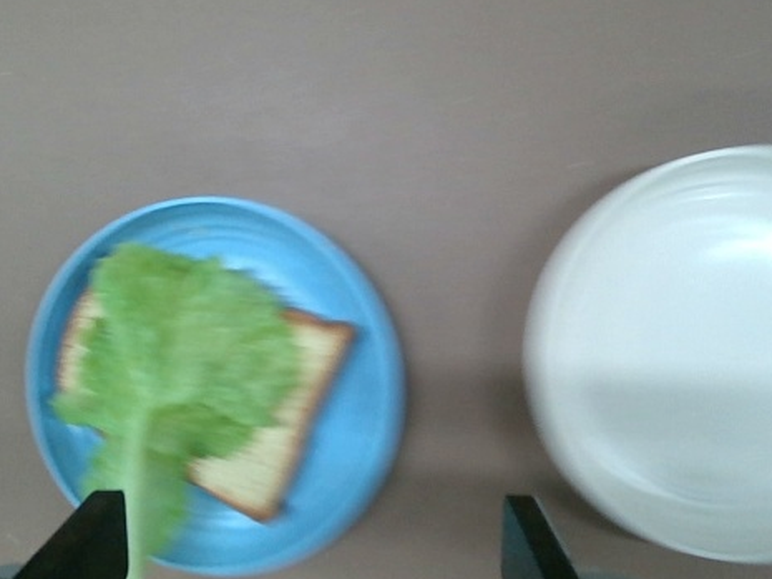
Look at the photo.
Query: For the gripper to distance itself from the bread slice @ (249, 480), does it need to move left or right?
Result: right
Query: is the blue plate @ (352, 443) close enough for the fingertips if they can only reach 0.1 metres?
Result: no
